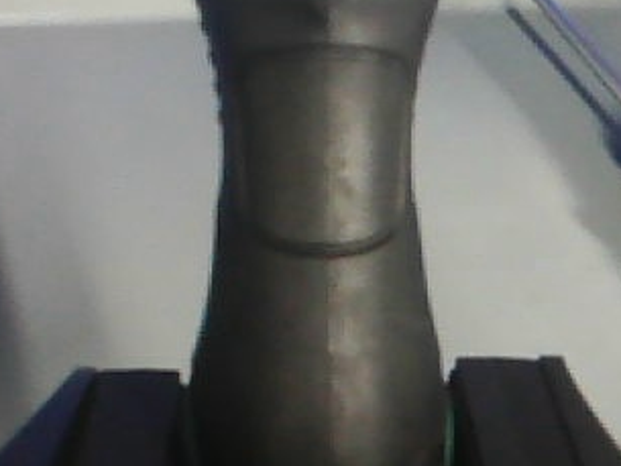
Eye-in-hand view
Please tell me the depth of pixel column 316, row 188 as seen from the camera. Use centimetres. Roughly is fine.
It's roughly 9 cm from the lens.

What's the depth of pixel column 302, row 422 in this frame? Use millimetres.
About 92 mm from the camera.

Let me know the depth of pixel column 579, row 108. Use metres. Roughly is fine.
Pixel column 579, row 108 sits about 0.38 m away.

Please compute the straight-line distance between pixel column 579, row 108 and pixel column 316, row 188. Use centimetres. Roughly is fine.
I get 31 cm.

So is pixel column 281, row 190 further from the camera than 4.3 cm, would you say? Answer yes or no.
yes

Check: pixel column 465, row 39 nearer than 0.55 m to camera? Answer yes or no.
yes

